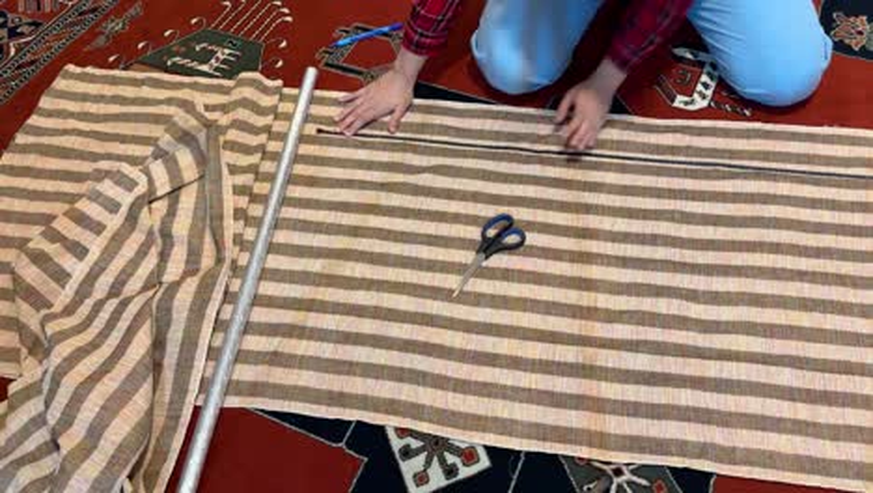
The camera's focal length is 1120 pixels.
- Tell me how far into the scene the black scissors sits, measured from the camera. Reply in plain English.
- The range from the camera to the black scissors is 1.81 meters.
